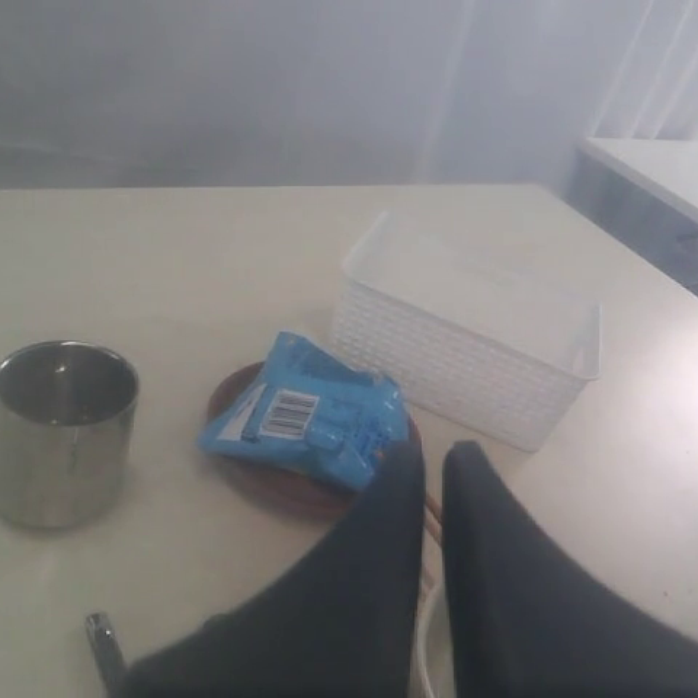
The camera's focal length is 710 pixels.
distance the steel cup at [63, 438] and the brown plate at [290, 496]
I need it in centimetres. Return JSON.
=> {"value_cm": 13.9}
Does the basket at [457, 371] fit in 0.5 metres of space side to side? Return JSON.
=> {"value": true}
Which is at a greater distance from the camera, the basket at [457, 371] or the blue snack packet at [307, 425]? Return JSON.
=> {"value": "basket"}
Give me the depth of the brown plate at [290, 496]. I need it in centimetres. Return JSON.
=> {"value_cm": 44.5}
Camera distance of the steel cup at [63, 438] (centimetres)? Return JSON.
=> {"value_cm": 35.3}
